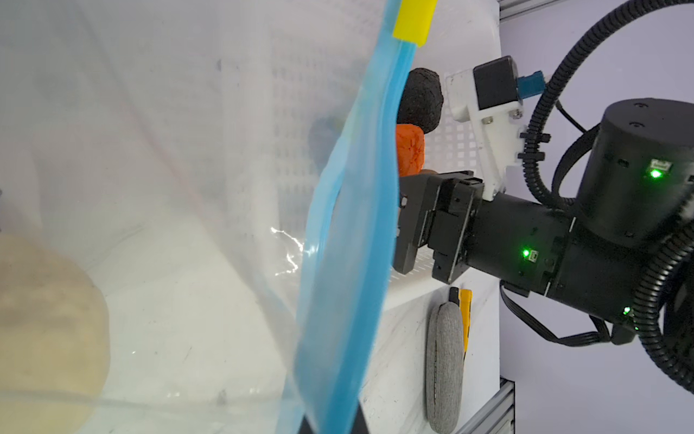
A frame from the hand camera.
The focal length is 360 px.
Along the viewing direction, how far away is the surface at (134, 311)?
23.9 centimetres
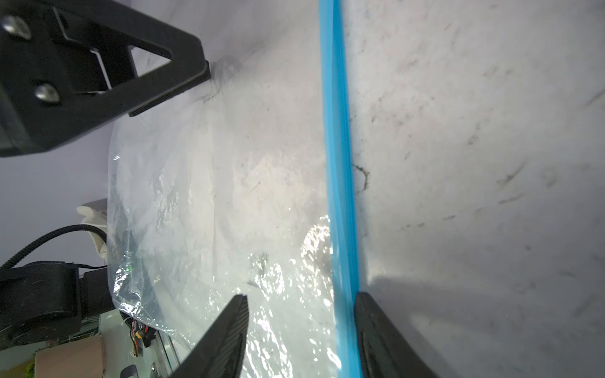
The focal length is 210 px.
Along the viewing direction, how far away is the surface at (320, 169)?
11.6 centimetres
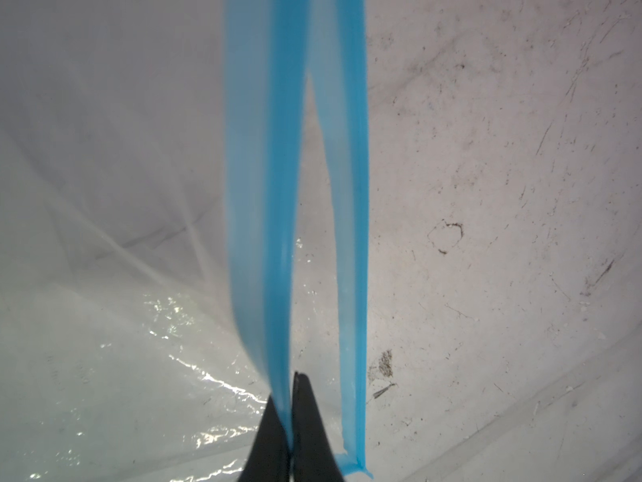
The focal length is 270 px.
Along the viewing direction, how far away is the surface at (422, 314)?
18.2 centimetres
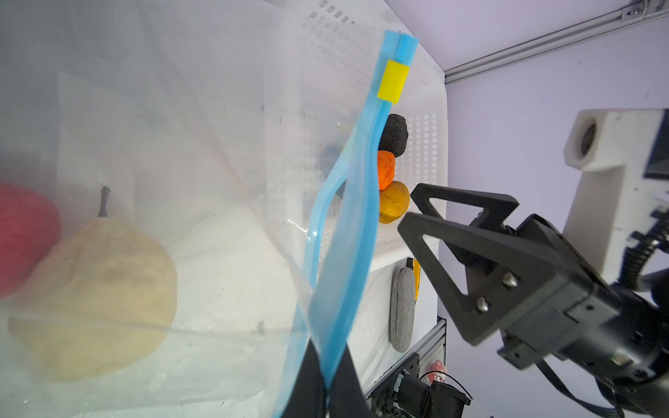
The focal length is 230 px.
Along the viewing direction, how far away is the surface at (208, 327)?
24.0 centimetres
